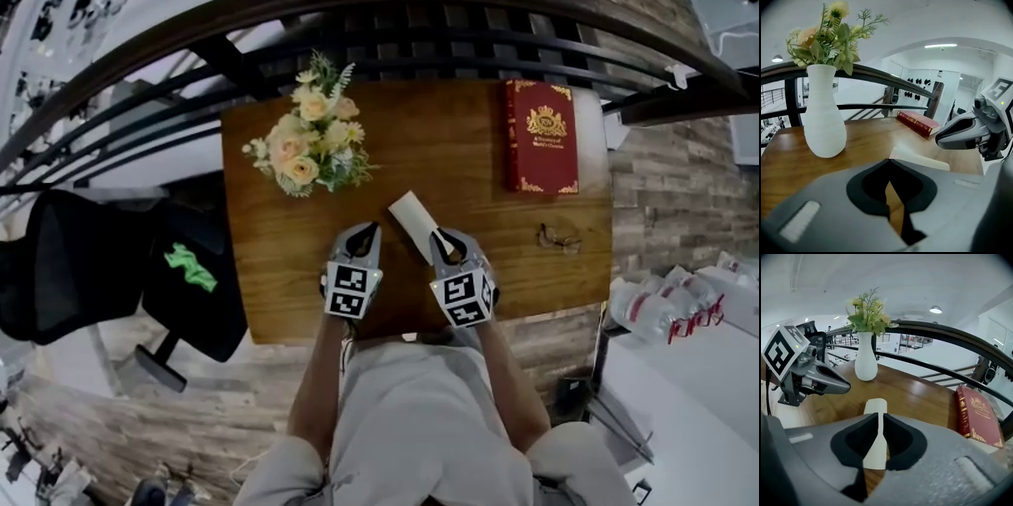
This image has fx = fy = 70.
viewer distance to the vase at (x=866, y=362) (centimeters) = 28.2
the spot at (x=926, y=404) distance from lens (centimeters) = 24.6
estimated depth of the spot at (x=873, y=349) (centimeters) = 58.9
